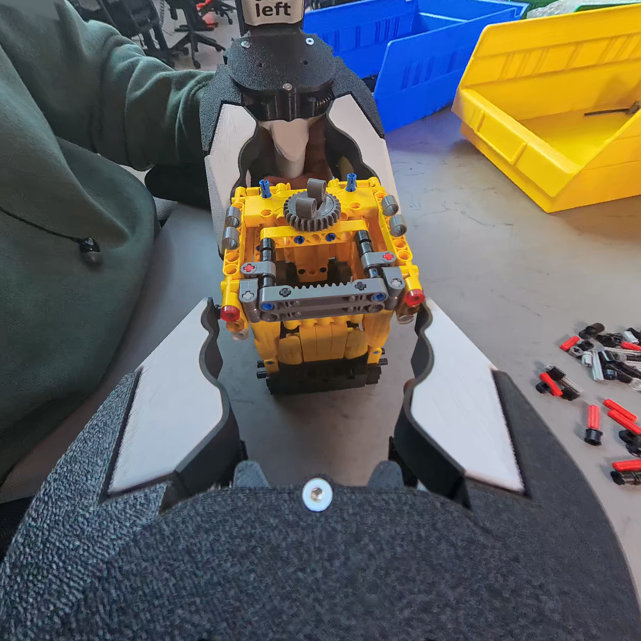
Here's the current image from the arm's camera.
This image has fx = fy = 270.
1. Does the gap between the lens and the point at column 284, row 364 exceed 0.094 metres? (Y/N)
Y
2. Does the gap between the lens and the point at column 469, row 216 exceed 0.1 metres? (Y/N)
Y
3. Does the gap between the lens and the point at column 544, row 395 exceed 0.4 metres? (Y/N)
N
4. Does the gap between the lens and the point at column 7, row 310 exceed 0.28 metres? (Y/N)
N
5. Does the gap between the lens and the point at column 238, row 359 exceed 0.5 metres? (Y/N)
N
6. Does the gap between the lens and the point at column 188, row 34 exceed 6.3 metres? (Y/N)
N
